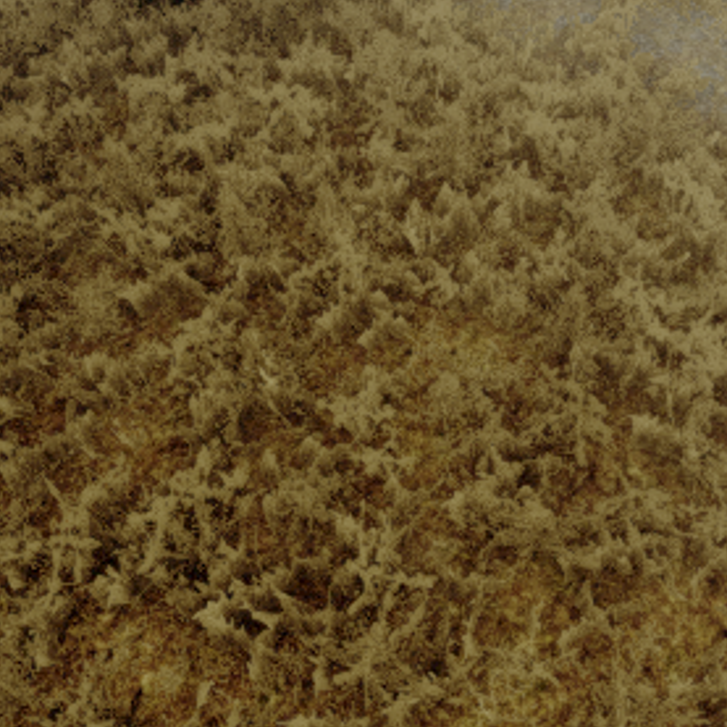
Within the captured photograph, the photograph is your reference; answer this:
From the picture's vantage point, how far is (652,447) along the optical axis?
520 centimetres

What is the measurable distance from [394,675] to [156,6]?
6012mm

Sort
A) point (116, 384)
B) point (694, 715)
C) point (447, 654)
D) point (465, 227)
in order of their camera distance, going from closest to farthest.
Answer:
1. point (694, 715)
2. point (447, 654)
3. point (116, 384)
4. point (465, 227)

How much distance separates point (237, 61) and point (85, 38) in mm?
1266

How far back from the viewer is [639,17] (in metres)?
7.07

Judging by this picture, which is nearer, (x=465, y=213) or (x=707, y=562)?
(x=707, y=562)

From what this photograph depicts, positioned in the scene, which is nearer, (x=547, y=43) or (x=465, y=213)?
(x=465, y=213)

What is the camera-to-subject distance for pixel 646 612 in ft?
15.7

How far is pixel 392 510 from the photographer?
5041 mm

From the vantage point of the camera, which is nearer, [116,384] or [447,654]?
[447,654]

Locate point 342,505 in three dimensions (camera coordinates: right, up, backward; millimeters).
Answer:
(-74, -735, -4979)

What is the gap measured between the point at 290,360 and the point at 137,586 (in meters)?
1.39

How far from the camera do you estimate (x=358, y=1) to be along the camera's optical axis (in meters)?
7.66

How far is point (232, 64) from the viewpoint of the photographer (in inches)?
288

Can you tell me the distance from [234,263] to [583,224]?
2.44 meters

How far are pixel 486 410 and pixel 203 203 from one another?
2.75 m

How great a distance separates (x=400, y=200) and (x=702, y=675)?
3.63 m

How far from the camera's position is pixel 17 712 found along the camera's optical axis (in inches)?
194

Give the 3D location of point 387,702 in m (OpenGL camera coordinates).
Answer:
(0.17, -1.67, -4.75)

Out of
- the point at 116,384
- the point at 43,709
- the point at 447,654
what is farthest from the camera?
the point at 116,384

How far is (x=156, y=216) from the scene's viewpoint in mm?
5869

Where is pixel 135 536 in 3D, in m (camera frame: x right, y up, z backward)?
(-1.14, -0.84, -4.98)

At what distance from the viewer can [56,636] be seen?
16.6 ft
